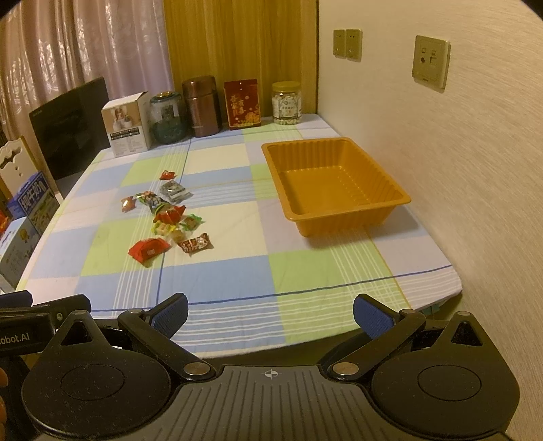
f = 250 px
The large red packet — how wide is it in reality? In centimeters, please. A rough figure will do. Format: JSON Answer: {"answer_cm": 4}
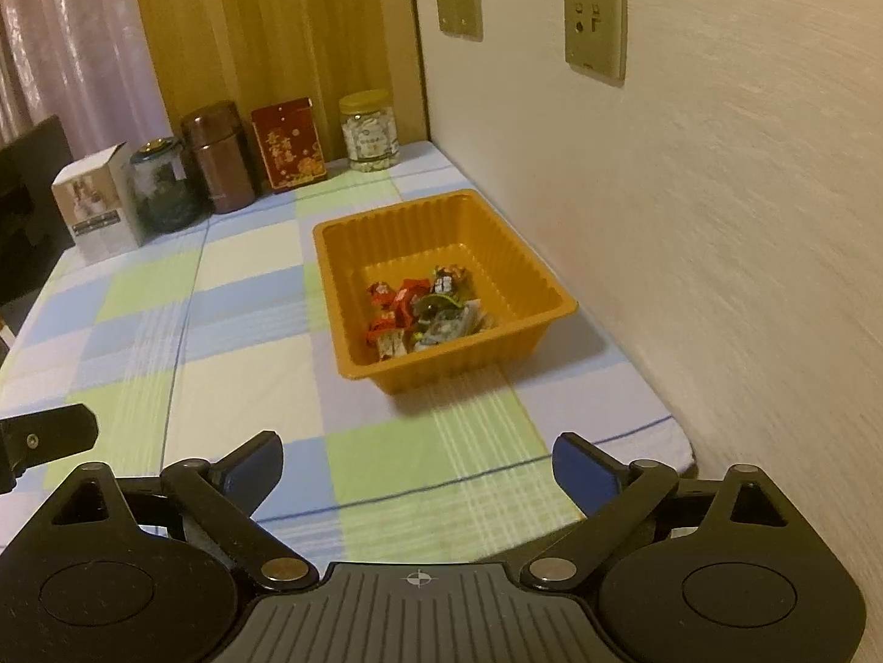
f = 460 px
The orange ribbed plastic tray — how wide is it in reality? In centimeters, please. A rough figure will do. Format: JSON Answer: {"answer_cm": 22}
